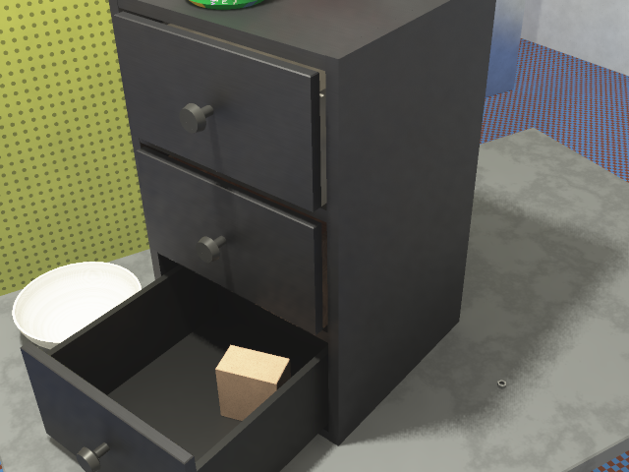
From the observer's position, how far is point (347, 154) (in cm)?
69.7

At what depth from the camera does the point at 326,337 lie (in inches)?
32.28

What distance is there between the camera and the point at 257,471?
817mm

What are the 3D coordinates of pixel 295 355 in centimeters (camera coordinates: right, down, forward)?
(-2.4, 14.9, 99.8)

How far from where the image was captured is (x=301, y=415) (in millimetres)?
851

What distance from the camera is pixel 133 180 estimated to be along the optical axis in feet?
4.92

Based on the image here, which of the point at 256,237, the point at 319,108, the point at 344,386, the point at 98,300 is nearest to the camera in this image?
the point at 319,108

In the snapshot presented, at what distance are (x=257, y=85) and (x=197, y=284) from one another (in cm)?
38.4

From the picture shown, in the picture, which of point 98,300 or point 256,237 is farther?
point 98,300

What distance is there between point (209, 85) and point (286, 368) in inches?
12.84

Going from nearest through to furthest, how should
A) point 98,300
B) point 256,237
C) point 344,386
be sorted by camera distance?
point 256,237 → point 344,386 → point 98,300

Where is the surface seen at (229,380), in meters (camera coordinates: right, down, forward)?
(-0.093, 0.158, 0.879)

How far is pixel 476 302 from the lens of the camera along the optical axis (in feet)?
3.61

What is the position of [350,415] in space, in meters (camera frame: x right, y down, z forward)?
(0.040, 0.201, 0.897)

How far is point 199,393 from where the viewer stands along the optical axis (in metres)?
0.95

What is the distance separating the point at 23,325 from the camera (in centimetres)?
102.8

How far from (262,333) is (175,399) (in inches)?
5.74

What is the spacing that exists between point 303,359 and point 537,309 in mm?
334

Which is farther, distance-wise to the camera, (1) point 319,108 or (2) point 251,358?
(2) point 251,358

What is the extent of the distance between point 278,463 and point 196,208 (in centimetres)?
28.3

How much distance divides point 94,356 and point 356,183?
1.266 ft

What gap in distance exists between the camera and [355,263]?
77.9 centimetres
